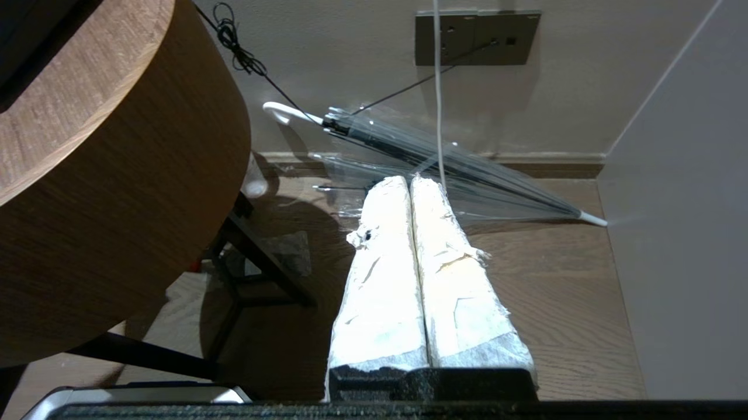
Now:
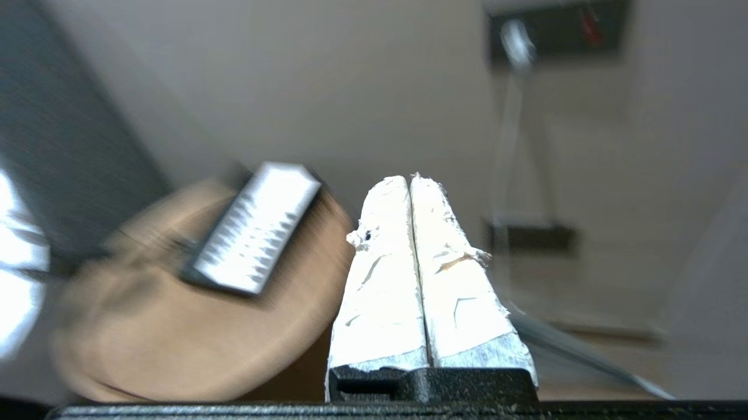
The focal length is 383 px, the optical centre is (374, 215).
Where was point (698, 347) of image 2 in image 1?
[646, 162]
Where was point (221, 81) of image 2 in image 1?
out of view
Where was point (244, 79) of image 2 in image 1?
out of view
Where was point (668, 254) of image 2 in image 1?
[640, 40]
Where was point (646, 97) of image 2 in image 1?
out of view
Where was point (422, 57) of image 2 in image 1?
out of view
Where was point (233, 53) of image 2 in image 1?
out of view
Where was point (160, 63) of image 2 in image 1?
out of view
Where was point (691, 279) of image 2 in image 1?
[656, 78]
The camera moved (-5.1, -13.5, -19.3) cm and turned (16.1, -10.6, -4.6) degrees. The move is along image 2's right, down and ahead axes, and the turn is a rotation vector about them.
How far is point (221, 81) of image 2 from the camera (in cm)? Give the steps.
Match in image 1: out of view, so can't triangulate
Depth by eye: about 65.2 cm
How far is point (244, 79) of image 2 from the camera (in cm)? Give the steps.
Match in image 1: out of view, so can't triangulate
Depth by eye: about 63.9 cm
